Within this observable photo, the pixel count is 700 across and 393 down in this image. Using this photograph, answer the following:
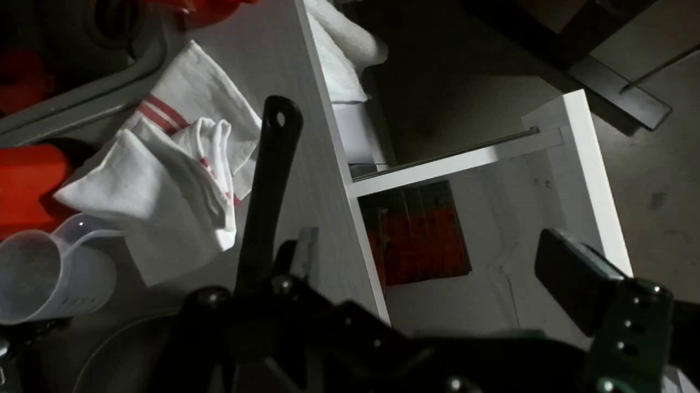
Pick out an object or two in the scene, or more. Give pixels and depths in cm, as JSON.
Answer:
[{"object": "handle", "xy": [269, 185], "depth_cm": 29.3}]

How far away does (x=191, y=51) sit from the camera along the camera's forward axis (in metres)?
0.382

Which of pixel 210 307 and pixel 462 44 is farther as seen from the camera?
pixel 462 44

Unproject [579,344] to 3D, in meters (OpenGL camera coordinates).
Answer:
(0.282, -0.182, -0.494)

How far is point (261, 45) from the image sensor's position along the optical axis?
1.261 feet

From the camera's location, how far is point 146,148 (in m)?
0.370

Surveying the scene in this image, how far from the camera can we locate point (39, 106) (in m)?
0.448

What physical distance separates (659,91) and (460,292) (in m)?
0.981

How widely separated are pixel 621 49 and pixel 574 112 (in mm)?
964

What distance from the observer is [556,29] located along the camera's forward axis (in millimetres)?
1113

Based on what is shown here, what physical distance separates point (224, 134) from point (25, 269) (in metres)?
0.246

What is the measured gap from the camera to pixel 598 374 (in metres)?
0.074

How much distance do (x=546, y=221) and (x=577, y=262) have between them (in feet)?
1.241

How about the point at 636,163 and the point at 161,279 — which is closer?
the point at 161,279

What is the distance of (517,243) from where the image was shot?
0.503 meters

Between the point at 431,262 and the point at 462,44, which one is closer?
the point at 431,262

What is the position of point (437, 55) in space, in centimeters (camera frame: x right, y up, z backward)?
(26.6, 43.1, -122.8)

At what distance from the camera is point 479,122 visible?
4.000 feet
